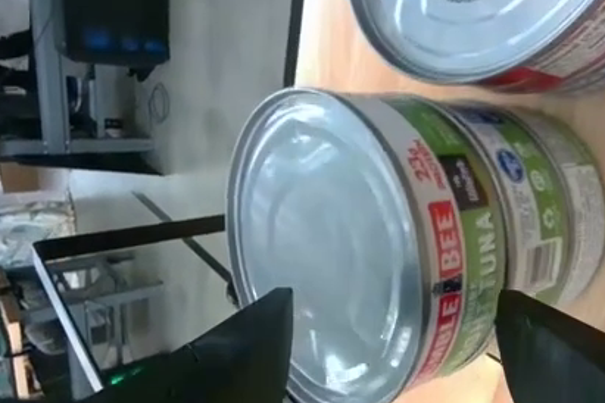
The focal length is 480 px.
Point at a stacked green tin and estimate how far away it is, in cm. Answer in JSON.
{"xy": [465, 228], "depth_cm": 10.2}
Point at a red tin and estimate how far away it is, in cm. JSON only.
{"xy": [539, 24], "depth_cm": 10.2}
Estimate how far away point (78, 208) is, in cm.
409.1
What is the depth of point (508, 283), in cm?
11.3
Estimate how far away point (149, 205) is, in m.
2.966
